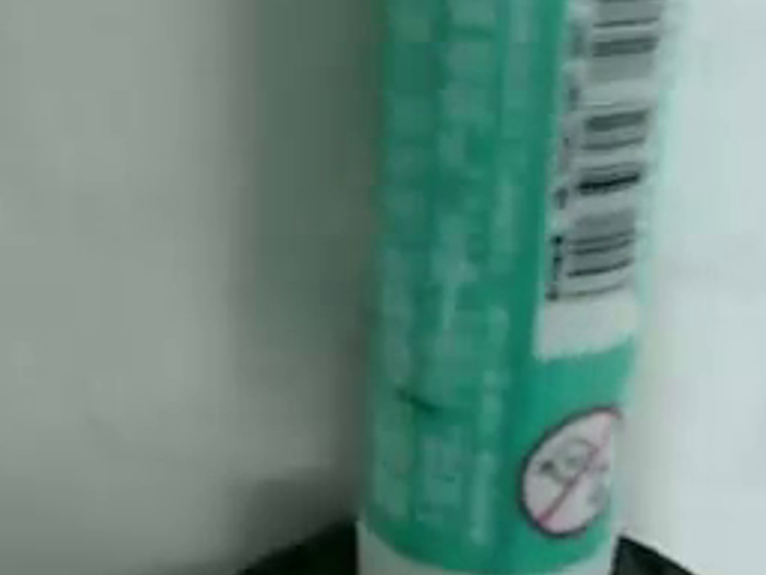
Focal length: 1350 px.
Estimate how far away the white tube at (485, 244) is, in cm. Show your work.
Physical size ≈ 2.1 cm
Edges: (375, 241), (641, 250)
Apparent size = √((641 - 375)² + (250 - 241)²) = 266 px
Depth = focal length · physical size / apparent size = 1350 · 2.1 / 266 = 10.7 cm
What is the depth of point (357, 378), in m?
0.13
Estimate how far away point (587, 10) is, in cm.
9.4
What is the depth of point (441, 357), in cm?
10.5
